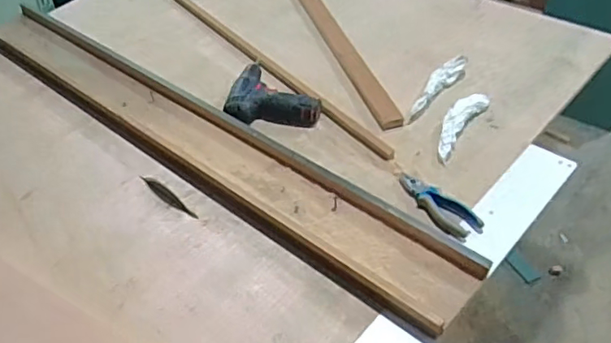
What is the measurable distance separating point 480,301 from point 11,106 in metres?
1.386

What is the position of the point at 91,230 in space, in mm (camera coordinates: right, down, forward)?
(-365, 100, 890)

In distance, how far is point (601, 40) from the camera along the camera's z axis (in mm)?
1234

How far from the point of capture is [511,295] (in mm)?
1707

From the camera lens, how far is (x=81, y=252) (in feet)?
2.807

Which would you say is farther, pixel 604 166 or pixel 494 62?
pixel 604 166

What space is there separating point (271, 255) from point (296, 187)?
13.7 cm

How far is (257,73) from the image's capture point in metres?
1.144

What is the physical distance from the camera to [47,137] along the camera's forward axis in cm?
106.5

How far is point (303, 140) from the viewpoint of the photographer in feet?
3.419

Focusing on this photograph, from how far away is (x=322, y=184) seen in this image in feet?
3.112

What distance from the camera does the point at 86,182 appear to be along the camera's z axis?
97.3cm

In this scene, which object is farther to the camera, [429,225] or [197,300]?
[429,225]

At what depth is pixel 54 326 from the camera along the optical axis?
74.7 cm

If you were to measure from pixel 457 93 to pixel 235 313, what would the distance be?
0.652m

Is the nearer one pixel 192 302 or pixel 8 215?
pixel 192 302

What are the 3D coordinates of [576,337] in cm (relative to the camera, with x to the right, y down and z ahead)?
(77.7, 48.5, 164.5)

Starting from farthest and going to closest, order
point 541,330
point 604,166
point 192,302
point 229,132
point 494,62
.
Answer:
point 604,166, point 541,330, point 494,62, point 229,132, point 192,302

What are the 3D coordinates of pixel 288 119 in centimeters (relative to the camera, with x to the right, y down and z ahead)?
(-3.5, -10.0, 107.2)

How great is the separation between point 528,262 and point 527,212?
969 mm

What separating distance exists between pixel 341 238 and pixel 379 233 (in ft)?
0.198

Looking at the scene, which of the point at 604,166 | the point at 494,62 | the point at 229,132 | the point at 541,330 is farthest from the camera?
the point at 604,166

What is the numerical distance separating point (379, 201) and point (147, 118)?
0.491m
